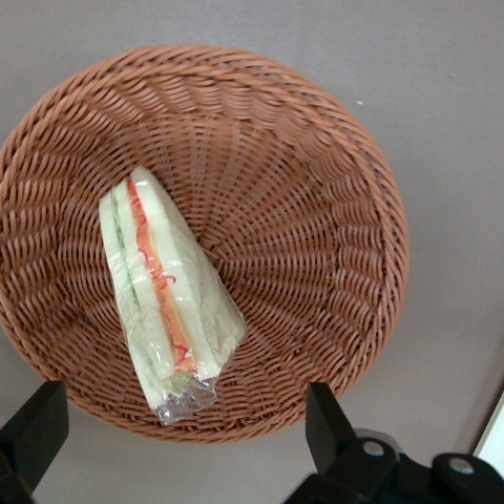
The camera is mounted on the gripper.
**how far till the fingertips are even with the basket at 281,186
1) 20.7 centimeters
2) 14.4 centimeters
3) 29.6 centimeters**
2) 14.4 centimeters

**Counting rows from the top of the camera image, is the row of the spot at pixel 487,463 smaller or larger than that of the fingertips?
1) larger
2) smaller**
1) larger

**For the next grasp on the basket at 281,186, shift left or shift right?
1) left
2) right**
2) right

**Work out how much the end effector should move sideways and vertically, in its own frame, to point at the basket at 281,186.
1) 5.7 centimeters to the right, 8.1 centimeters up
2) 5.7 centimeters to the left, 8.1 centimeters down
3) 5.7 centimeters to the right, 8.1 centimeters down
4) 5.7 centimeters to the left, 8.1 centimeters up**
1) 5.7 centimeters to the right, 8.1 centimeters up

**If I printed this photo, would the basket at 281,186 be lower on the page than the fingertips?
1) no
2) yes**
1) no

